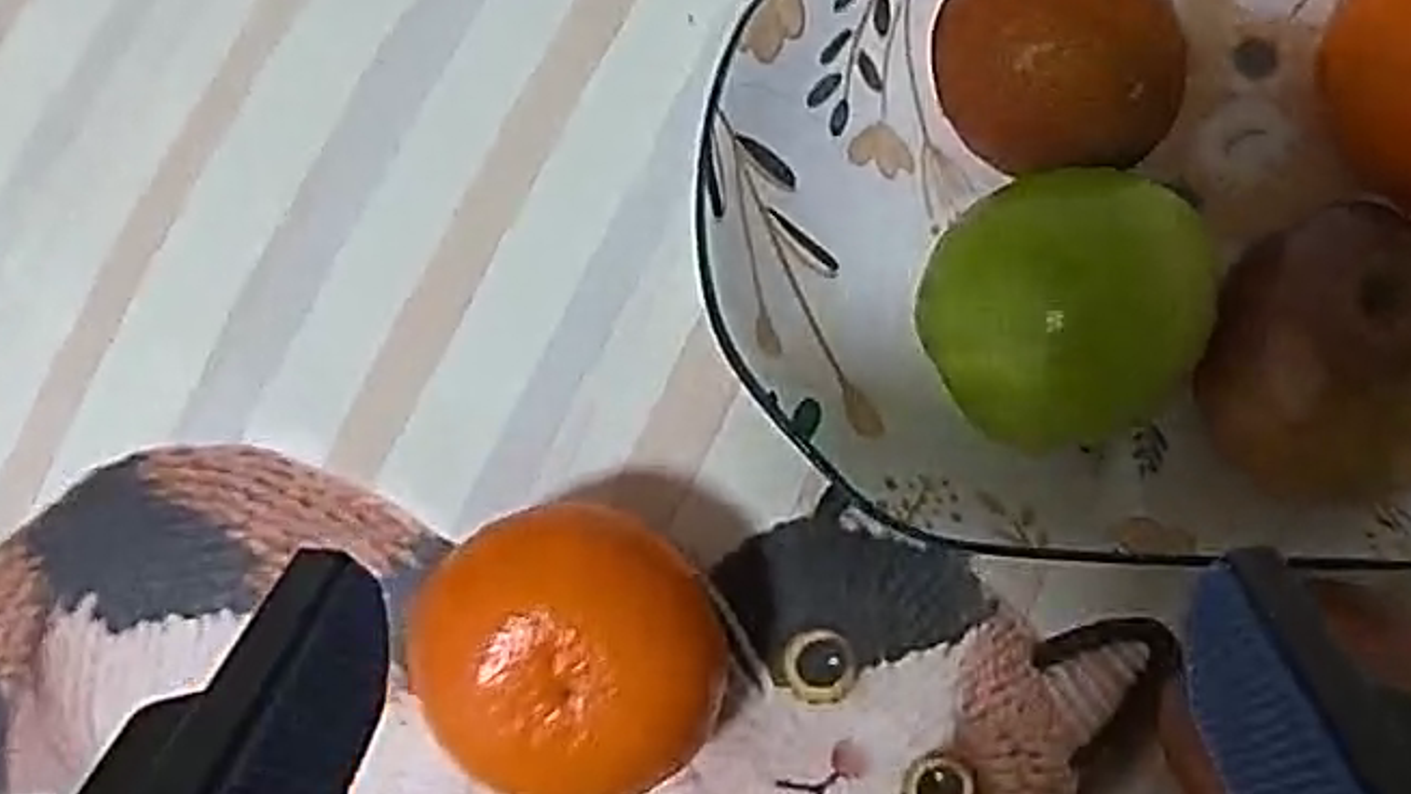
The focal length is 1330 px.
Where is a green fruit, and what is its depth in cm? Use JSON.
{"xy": [1064, 307], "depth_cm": 24.9}
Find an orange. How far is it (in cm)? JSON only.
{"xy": [559, 648], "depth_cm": 23.7}
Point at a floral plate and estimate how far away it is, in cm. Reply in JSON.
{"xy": [836, 171], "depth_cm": 30.7}
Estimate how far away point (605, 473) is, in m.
0.296
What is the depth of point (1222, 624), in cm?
10.9
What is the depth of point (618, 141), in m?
0.320
